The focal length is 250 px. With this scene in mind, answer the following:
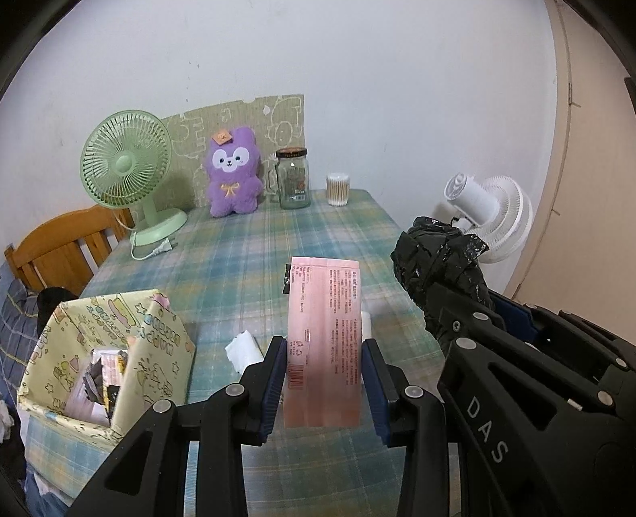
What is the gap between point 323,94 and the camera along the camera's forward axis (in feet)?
1.794

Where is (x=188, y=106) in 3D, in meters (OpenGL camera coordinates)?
(-0.335, 0.405, -0.492)

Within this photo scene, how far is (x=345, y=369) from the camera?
0.112 m

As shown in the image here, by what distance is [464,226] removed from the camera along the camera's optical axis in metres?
0.640

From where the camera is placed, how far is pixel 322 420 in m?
0.100

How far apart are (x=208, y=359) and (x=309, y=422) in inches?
7.90

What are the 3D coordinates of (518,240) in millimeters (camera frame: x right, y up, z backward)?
(542, 61, -508)

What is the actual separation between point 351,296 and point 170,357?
0.620 feet

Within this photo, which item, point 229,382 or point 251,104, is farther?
point 251,104

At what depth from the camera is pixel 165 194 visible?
24.00 inches

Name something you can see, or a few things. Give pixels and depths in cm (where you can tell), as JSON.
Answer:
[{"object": "wooden chair", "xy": [66, 248]}, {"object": "green desk fan", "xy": [126, 167], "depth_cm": 35.9}, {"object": "plaid table", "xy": [247, 255], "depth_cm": 42.9}, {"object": "purple plush", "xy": [232, 174], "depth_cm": 53.4}, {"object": "glass jar", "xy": [293, 179]}, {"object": "yellow patterned storage box", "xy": [114, 344], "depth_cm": 22.6}]

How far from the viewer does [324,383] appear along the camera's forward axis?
0.356ft

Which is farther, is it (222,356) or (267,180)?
(267,180)

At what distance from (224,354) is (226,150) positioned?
47.6 centimetres

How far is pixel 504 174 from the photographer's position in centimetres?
73.7

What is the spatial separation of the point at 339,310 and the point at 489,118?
3.028 ft

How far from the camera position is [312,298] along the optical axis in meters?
0.129

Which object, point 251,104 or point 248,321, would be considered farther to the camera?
point 251,104
